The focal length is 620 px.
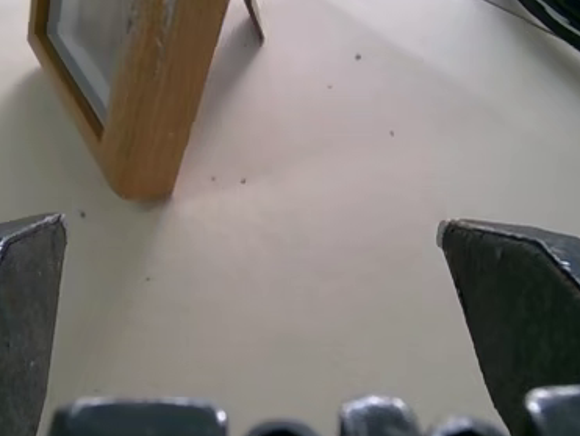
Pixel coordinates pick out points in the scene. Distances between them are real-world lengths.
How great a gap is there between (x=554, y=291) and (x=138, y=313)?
5.64 inches

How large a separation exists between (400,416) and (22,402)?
45mm

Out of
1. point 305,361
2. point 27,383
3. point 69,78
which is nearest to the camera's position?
point 27,383

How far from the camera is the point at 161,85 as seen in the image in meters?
0.200

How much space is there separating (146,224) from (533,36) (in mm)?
207

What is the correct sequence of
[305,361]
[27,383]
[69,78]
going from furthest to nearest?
[69,78]
[305,361]
[27,383]

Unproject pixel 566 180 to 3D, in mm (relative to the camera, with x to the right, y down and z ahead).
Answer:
(101, -14, 240)

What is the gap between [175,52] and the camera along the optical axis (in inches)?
7.60

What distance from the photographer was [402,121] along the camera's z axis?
0.852 feet

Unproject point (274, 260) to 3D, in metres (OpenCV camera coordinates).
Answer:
(-0.006, 0.014, 0.208)

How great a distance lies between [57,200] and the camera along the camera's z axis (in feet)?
0.745

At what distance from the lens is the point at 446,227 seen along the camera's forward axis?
0.108m

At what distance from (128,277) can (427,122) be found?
0.448ft

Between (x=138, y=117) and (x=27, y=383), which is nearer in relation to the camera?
(x=27, y=383)

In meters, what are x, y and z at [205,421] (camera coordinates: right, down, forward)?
(-0.008, 0.018, 0.054)

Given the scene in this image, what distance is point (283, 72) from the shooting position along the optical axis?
28.1 cm

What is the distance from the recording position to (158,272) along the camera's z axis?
0.672 ft

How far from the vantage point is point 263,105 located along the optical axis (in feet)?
0.865

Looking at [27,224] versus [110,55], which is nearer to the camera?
[27,224]

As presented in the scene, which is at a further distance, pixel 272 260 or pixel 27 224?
pixel 272 260

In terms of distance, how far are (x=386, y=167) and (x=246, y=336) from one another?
0.090 metres

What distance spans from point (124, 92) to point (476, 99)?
150mm

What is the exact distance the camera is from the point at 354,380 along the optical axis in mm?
177
